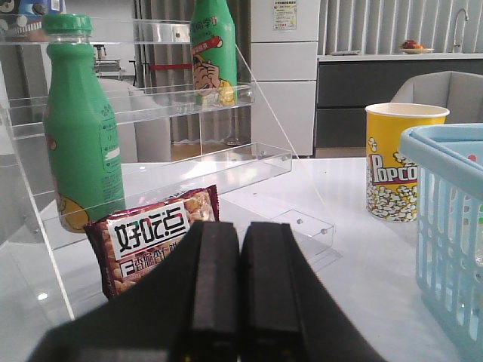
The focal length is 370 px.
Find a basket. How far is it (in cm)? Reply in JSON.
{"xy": [447, 151], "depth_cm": 31.7}
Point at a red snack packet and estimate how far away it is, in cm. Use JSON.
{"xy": [133, 239], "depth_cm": 34.8}
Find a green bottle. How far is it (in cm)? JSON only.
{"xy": [79, 122], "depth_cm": 34.0}
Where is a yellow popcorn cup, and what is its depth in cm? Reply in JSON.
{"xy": [391, 179], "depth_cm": 58.0}
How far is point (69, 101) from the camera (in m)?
0.34
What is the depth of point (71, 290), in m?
0.45
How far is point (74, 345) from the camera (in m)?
0.06
